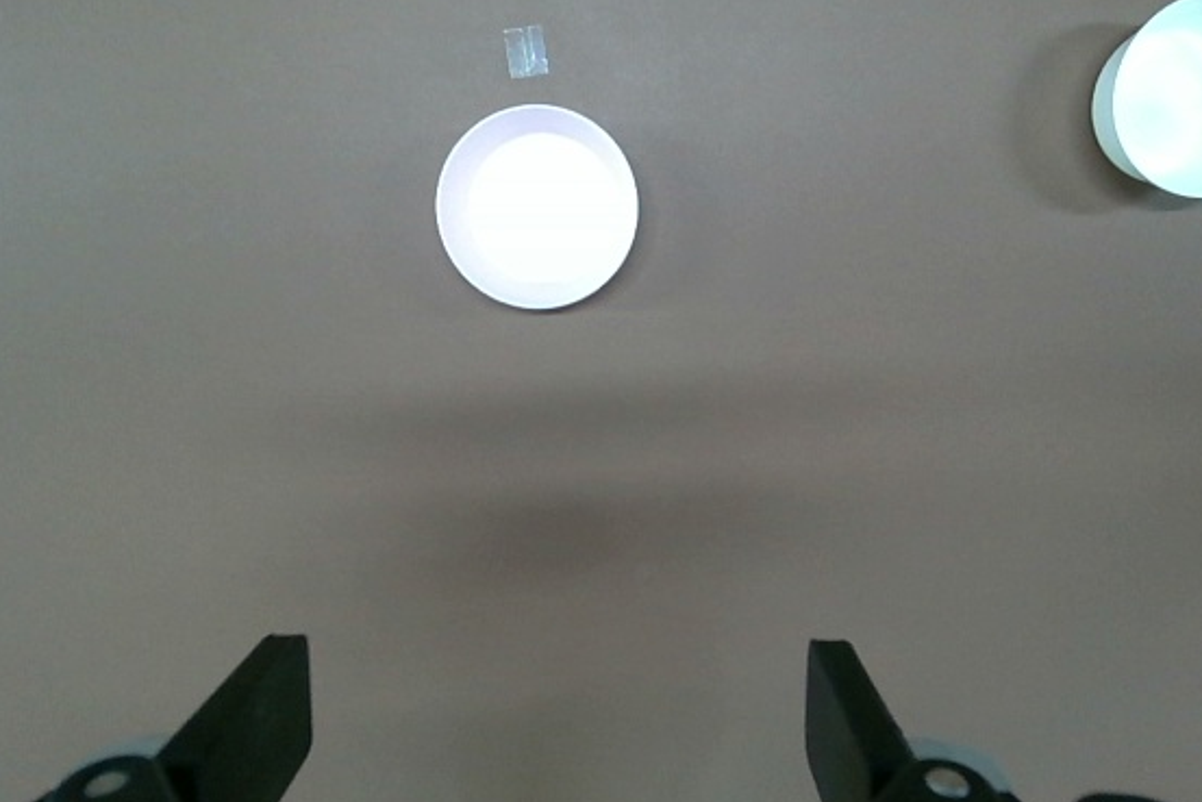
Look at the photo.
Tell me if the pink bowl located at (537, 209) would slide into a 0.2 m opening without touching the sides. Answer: Yes.
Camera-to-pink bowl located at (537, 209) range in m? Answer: 0.537
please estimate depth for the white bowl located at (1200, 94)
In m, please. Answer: 0.517
